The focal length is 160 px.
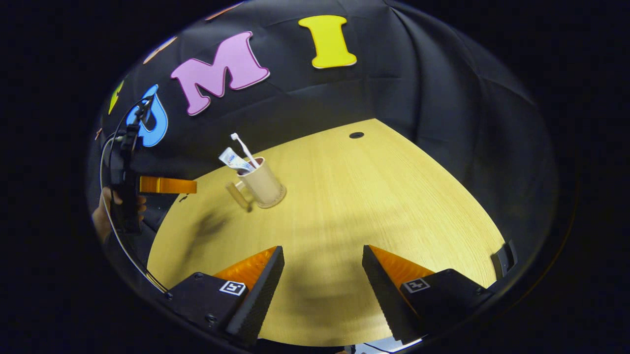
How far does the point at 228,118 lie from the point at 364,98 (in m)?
0.537

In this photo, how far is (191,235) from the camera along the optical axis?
0.356 meters

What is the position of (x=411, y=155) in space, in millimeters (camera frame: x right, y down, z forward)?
(246, -78, 355)

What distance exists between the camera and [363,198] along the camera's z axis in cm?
30.4

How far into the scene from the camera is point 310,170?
43.5cm

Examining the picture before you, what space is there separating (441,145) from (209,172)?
1072 millimetres

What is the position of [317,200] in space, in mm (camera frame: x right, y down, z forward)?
(2, 47, 339)

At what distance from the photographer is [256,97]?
0.459 metres

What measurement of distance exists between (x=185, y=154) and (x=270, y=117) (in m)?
0.472

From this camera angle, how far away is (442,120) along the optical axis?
40.8cm

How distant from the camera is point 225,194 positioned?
47.5 cm

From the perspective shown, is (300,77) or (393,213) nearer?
(393,213)

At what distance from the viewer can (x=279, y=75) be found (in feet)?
1.357

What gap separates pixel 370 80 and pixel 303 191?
0.528 metres

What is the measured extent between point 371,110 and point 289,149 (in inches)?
15.10

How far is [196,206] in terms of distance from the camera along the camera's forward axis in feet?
1.569

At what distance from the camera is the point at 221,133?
1.772 ft

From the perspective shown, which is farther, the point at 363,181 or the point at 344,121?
the point at 344,121

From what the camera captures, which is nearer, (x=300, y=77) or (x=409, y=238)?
(x=409, y=238)

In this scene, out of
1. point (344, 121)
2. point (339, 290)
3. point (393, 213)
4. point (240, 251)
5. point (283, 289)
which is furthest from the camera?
point (344, 121)

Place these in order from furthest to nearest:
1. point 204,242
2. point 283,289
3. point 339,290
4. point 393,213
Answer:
point 204,242, point 393,213, point 283,289, point 339,290

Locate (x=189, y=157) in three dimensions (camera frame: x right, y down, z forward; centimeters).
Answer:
(-61.4, -13.5, 57.8)

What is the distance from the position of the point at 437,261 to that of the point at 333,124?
613mm
